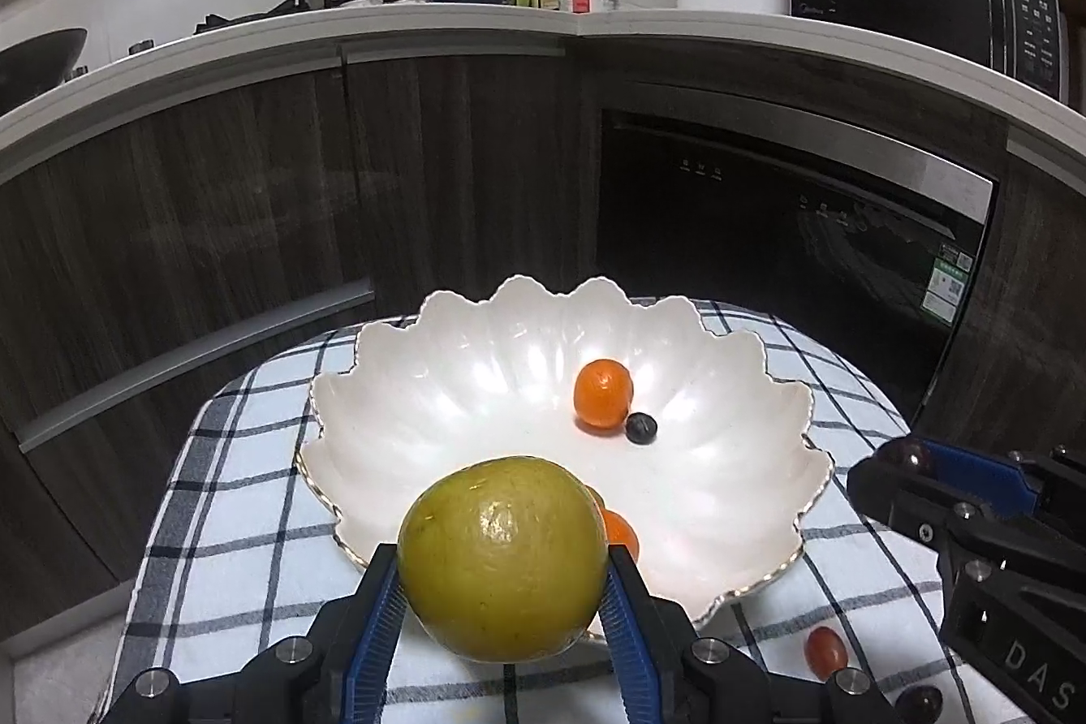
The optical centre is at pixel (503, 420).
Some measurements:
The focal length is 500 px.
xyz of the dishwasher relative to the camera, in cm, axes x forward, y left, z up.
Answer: (52.2, -36.9, 24.7)
